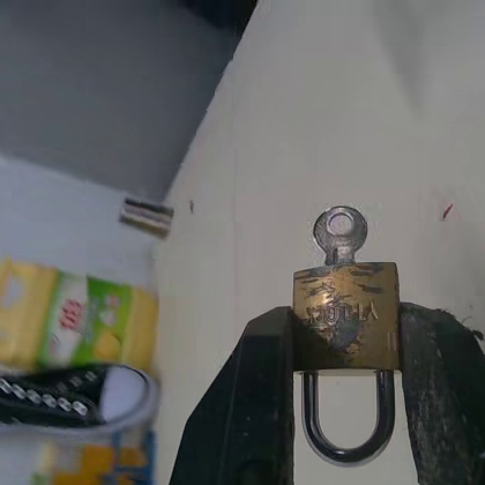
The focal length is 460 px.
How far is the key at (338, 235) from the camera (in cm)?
10.4
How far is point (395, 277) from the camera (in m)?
0.097
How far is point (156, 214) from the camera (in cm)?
66.9
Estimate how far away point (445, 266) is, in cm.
19.1
